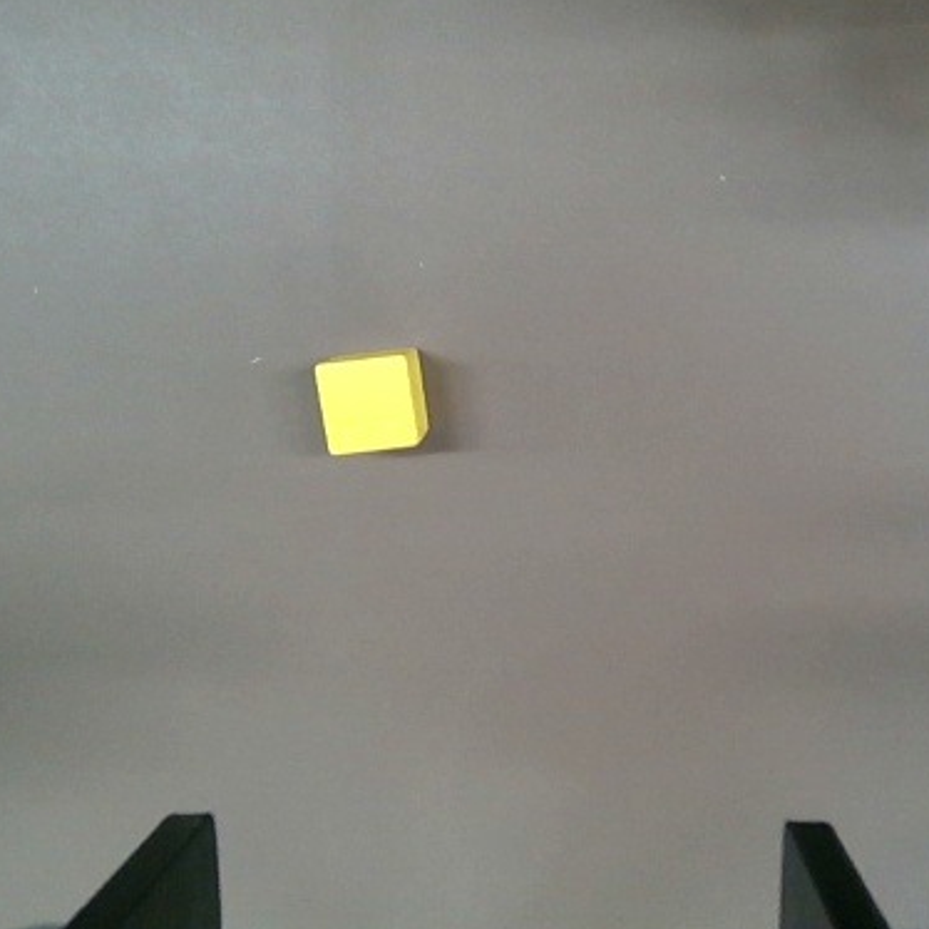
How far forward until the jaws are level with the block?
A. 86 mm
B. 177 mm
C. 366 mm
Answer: C
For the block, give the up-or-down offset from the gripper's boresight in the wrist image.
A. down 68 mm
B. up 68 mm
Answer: B
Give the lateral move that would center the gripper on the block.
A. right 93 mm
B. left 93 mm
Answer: B
